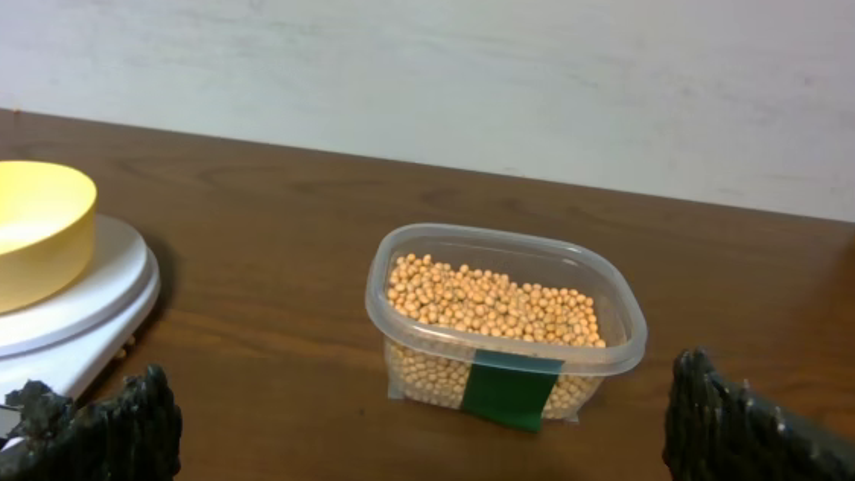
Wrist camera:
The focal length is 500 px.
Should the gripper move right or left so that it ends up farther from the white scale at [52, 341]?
Right
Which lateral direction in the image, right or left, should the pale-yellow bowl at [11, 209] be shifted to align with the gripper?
Right
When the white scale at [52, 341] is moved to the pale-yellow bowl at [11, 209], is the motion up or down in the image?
Up
